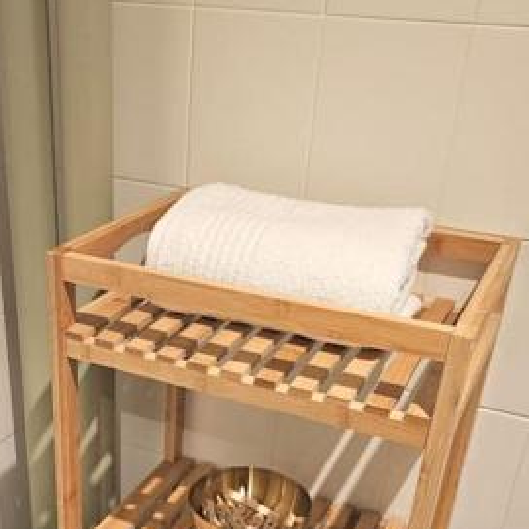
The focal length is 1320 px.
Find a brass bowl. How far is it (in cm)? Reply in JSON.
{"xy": [263, 496], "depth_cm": 182.7}
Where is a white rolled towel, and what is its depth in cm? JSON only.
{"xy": [294, 245], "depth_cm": 145.6}
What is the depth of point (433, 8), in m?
1.50
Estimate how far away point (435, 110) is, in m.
1.55
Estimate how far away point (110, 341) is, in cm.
152.7
